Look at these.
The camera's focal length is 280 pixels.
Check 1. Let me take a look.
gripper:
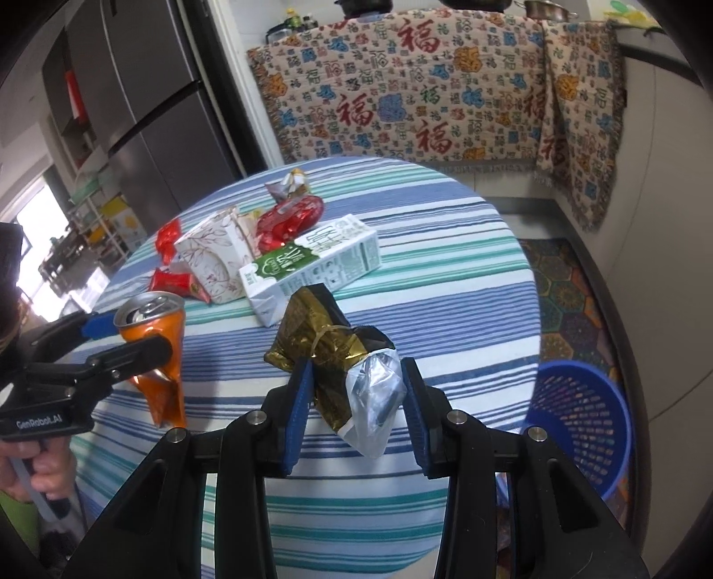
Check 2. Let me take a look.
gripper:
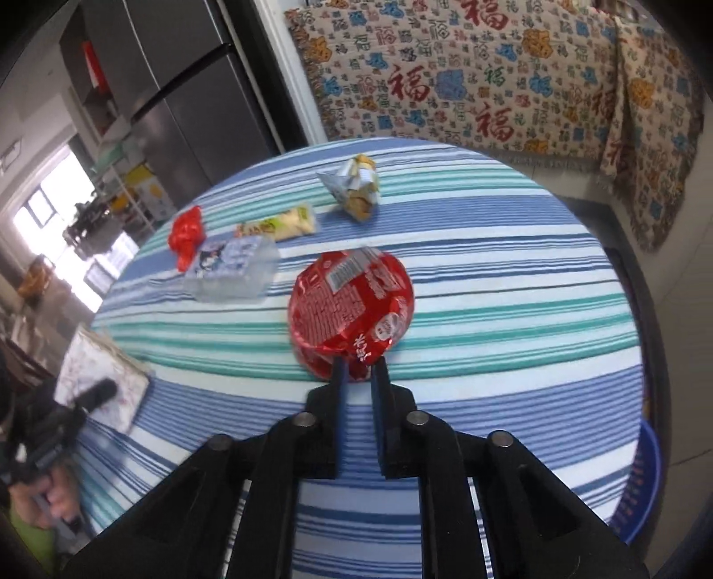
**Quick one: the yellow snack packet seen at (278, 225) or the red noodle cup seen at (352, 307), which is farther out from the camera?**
the yellow snack packet

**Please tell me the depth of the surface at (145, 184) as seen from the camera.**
122.5 centimetres

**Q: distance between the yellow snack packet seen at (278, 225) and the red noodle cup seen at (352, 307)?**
16.1 centimetres

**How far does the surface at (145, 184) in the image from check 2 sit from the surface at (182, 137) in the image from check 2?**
63.7 centimetres

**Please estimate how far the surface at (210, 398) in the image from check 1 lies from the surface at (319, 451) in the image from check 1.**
10.2 centimetres

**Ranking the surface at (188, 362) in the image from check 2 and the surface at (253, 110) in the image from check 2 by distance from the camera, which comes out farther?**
the surface at (253, 110) in the image from check 2

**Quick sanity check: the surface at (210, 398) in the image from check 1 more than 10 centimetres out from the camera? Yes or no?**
yes

